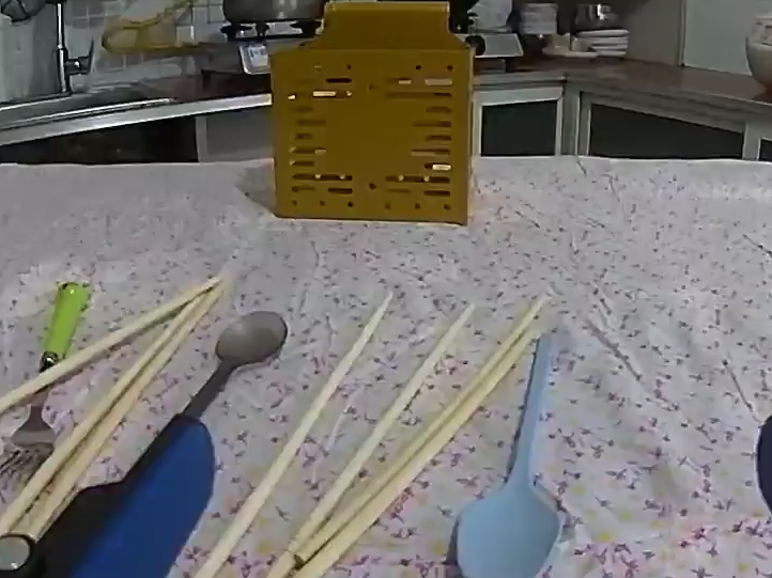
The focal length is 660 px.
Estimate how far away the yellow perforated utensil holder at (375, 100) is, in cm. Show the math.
True span ≈ 15.2 cm
Edges: (272, 110), (471, 112)
Span in the image = sqrt((471 - 272)^2 + (112 - 110)^2) = 199 px
Depth = focal length * true span / span in the image = 660 * 15.2 / 199 = 50.4 cm
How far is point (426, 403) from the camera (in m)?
0.27
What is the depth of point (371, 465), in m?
0.23
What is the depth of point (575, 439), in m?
0.25
